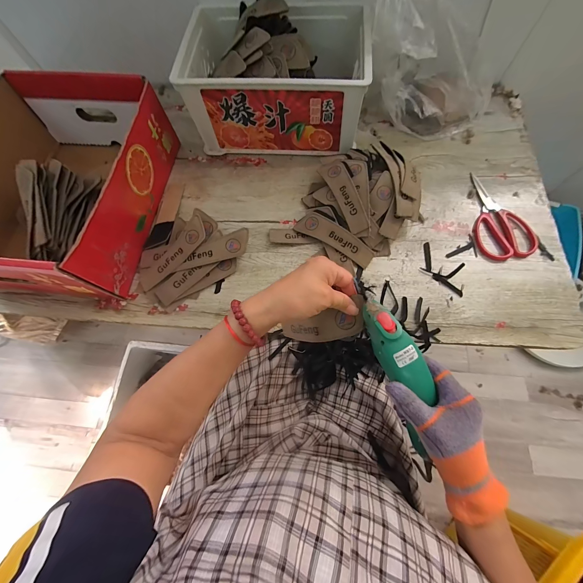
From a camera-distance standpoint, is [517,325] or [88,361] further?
[88,361]

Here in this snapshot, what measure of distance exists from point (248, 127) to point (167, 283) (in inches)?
13.68

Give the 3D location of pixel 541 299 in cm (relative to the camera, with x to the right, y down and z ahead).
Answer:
(42.3, 1.3, 43.4)

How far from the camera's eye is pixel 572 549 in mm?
444

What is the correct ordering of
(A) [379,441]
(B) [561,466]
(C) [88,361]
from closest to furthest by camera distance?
(A) [379,441], (B) [561,466], (C) [88,361]

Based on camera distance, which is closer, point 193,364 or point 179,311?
point 193,364

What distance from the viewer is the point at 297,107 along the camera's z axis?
1.549 feet

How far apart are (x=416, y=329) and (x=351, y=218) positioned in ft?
0.724

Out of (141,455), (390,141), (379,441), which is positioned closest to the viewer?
(141,455)

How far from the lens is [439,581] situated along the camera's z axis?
21.6 cm

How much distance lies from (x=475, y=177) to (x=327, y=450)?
577 mm

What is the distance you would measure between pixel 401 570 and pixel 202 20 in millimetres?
866

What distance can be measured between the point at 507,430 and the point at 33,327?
161.8 centimetres

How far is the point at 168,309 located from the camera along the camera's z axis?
1.544 ft

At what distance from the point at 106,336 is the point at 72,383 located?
0.208 meters

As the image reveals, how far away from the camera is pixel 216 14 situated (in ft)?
1.755

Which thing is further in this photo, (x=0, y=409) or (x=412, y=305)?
(x=0, y=409)

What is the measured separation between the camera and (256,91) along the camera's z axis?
0.455 metres

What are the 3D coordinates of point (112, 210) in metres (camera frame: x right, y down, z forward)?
(-0.279, -0.128, 0.420)

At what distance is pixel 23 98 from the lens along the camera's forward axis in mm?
540

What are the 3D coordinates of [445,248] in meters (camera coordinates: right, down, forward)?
(0.287, -0.081, 0.478)

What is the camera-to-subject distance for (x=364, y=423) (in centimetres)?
42.6

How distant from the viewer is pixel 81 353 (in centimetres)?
108.3
